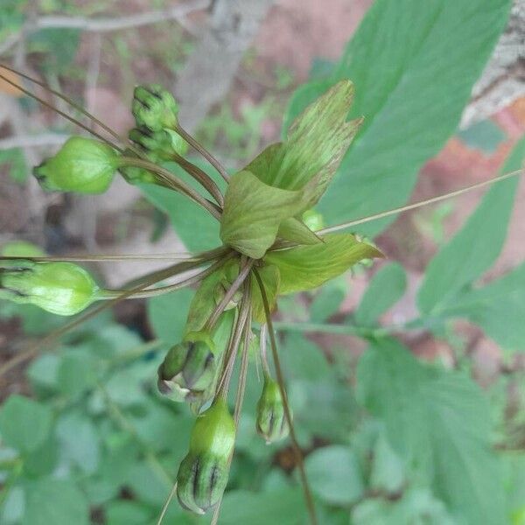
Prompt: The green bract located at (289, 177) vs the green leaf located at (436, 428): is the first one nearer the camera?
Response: yes

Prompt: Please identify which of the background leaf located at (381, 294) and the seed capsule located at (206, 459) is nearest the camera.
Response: seed capsule

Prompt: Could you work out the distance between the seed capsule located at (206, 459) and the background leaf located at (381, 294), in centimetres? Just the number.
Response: 16.3

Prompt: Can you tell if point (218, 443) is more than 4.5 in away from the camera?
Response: yes

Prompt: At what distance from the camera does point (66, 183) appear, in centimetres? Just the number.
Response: 21.8

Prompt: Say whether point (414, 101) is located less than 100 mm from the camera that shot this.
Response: no

